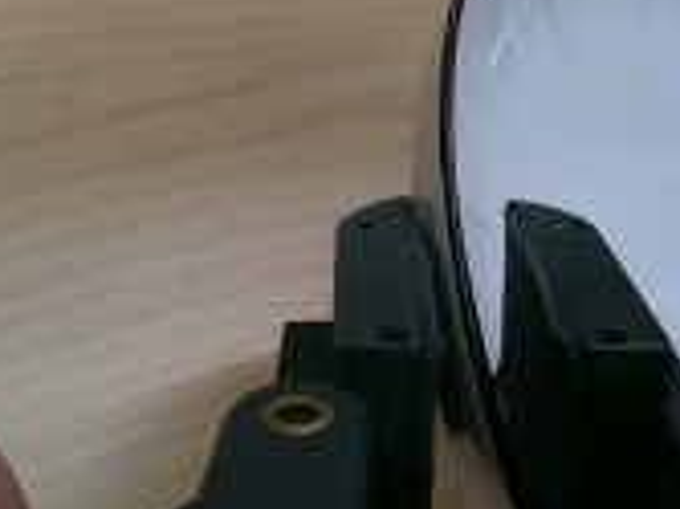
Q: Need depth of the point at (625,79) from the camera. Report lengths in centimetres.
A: roughly 17.4 centimetres
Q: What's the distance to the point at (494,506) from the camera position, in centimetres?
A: roughly 8.5 centimetres
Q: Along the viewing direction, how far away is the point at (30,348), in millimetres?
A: roughly 178 millimetres
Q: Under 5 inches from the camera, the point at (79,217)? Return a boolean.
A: false
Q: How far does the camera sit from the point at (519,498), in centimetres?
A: roughly 8.0 centimetres
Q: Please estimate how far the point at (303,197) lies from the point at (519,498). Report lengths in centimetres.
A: roughly 15.3 centimetres
